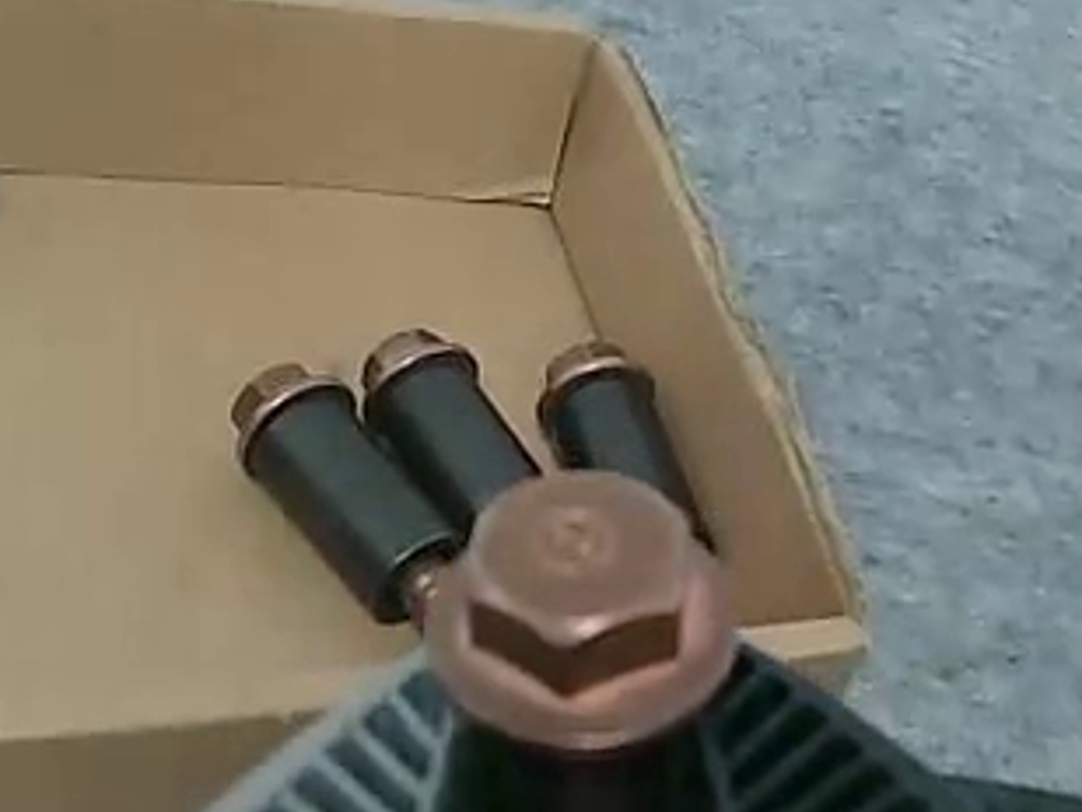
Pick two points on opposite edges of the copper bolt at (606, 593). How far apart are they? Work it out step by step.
Actual span ≈ 2.2 cm
Edge pixels: (489, 727), (678, 511)
Apparent span = √((678 − 489)² + (727 − 511)²) = 287 px
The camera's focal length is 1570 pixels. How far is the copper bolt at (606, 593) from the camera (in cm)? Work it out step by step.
Distance from the camera = focal length × actual span / apparent span = 1570 × 2.2 / 287 = 12.0 cm
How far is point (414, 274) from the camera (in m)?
0.34
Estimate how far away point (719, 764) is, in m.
0.11
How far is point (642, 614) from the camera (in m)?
0.12
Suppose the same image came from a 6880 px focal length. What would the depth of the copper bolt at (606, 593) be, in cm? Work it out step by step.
Distance from the camera = focal length × actual span / apparent span = 6880 × 2.2 / 287 = 52.7 cm
